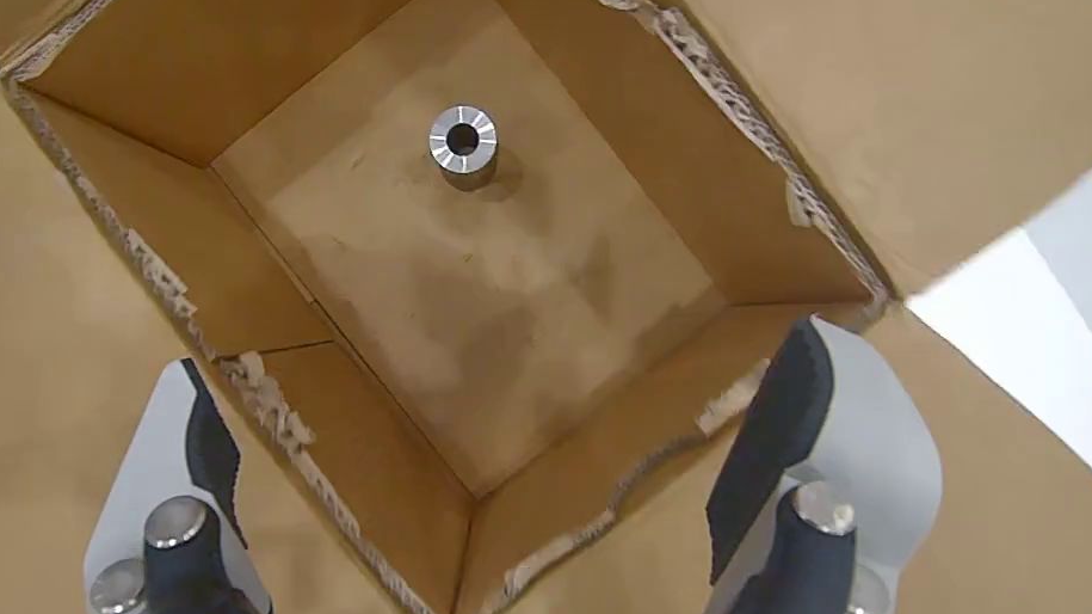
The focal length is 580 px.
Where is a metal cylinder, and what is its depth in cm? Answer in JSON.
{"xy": [463, 136], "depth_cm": 34.1}
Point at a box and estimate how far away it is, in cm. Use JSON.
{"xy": [776, 36], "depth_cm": 21.8}
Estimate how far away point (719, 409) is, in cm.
24.2
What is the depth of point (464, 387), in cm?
37.7
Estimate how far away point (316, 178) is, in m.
0.376
